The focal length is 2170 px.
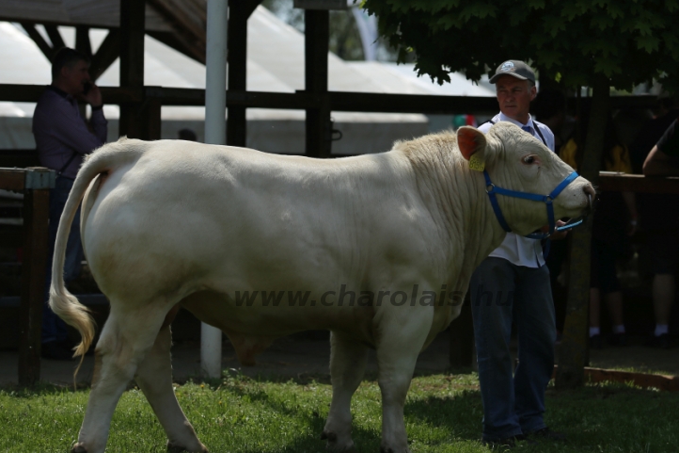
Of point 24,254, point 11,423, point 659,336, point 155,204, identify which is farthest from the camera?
point 659,336

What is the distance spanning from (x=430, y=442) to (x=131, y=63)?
25.4 feet

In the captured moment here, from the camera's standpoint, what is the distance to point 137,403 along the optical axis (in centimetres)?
1245

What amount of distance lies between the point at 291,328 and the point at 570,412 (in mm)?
3150

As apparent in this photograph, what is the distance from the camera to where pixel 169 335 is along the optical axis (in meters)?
10.2

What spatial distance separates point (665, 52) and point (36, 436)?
421 centimetres

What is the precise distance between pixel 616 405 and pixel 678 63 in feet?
7.03

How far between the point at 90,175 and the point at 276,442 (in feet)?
7.04

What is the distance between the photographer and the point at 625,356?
17633mm

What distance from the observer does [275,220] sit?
31.2 feet

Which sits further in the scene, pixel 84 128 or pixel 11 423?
pixel 84 128

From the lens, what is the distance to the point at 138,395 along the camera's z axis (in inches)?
519

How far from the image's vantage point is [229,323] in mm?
9904

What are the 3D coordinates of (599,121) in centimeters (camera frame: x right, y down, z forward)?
(169, -69, 1410)

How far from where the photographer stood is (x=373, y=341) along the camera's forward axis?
10403 mm

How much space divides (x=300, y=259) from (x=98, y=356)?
1.01 m

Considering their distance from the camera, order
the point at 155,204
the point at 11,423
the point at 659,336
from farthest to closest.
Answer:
the point at 659,336 → the point at 11,423 → the point at 155,204

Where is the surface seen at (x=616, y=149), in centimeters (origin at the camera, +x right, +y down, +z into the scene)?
(229, -64, 1787)

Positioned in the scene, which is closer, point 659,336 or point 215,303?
point 215,303

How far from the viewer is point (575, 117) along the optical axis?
20.2 m

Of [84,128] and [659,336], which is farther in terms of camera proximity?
[659,336]

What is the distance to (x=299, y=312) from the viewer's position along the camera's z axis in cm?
989

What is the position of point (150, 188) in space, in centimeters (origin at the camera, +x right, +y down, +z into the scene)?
(-80, -16, 914)
